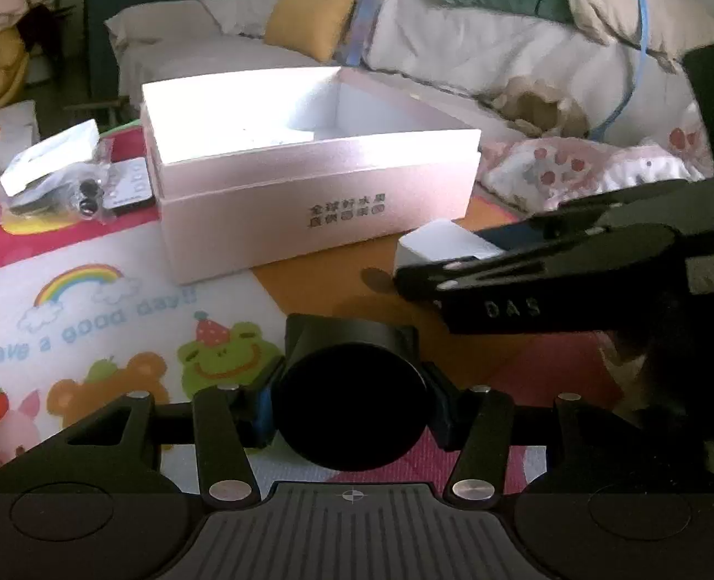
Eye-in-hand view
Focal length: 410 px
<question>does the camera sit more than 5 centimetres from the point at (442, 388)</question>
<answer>yes</answer>
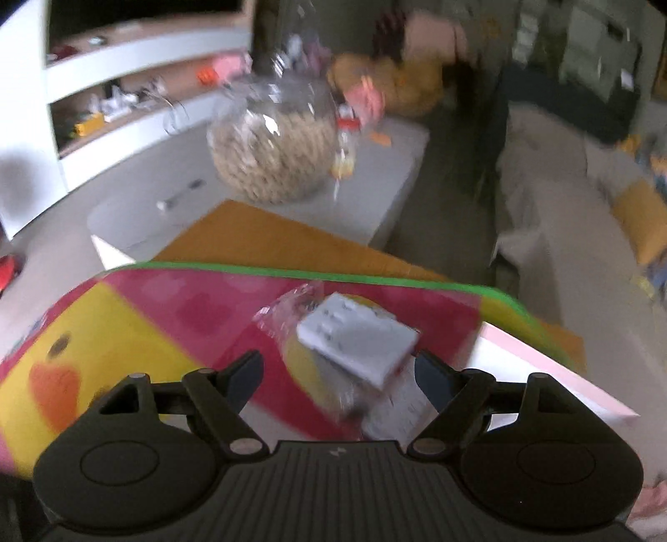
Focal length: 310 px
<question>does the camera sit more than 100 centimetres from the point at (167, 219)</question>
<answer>no</answer>
